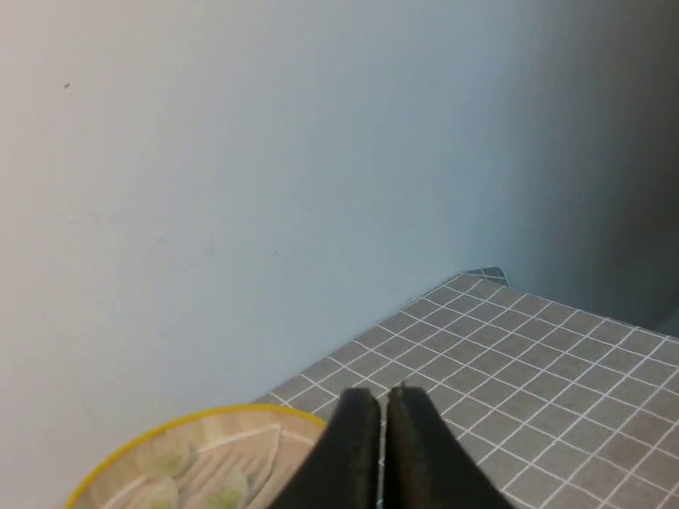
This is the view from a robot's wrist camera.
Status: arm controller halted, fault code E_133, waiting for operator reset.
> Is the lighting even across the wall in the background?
No, the wall is bright on the left and gets much darker toward the right.
> Under 50 in from the camera, the spot at pixel (139, 253)?
yes
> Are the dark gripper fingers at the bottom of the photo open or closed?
They look closed or almost closed, with only a thin gap between their tips.
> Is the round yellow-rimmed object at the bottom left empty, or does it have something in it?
It has something in it, including a few pale greenish pieces.
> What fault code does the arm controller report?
E_133
> Does the spot at pixel (205, 497) lie farther from the camera than the spot at pixel (297, 41)?
no
> What's the camera depth reading for the spot at (194, 421)?
27 in
